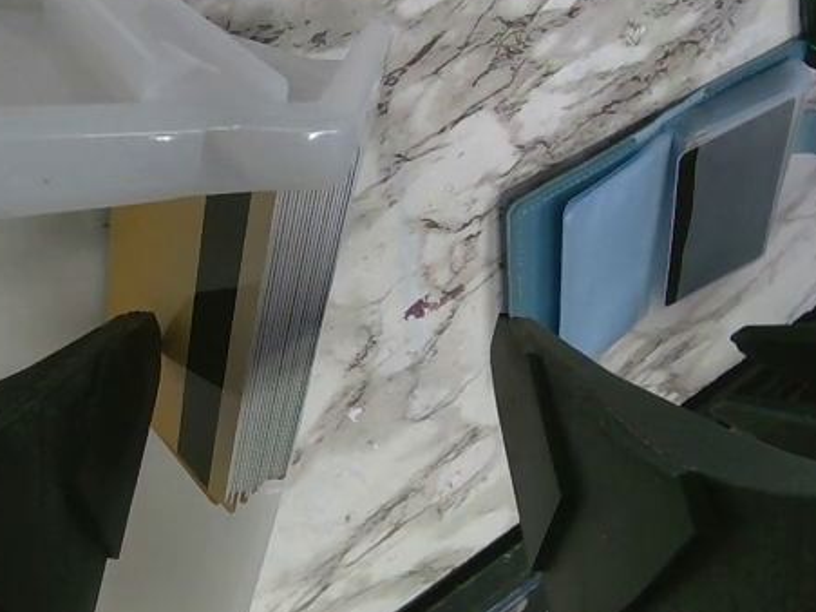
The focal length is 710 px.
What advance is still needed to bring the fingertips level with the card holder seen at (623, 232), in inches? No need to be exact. 3 inches.
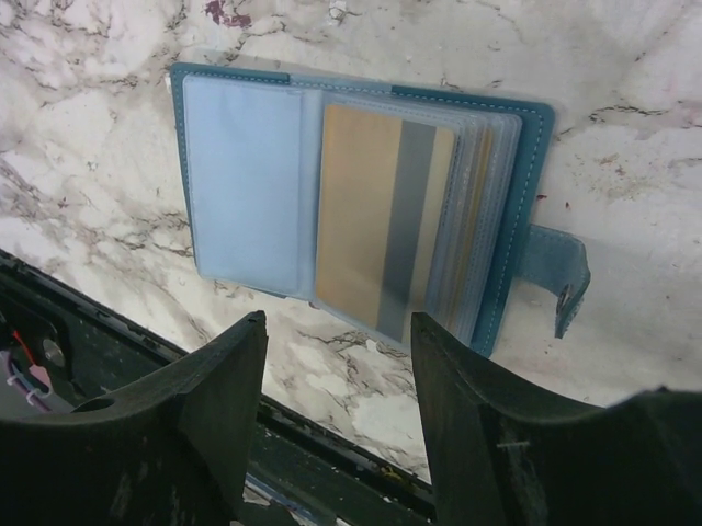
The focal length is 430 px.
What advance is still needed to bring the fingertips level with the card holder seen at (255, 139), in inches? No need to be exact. 3 inches.
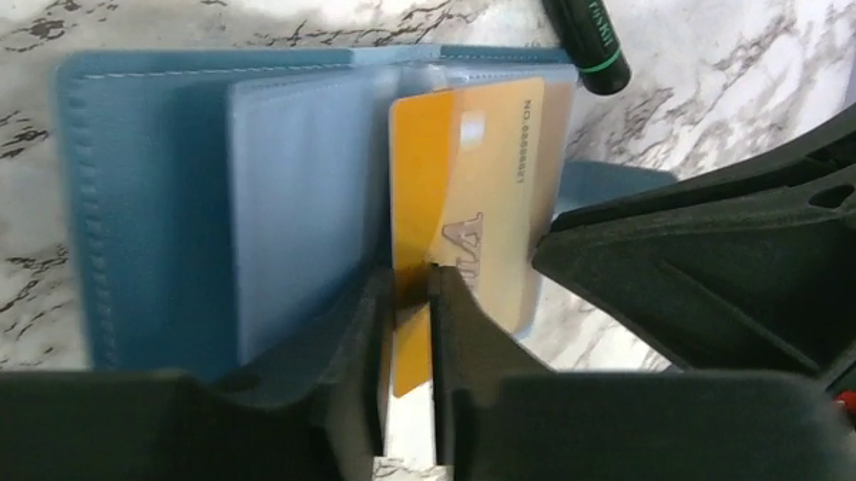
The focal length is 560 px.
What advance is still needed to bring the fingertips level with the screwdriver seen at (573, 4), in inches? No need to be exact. 3 inches.
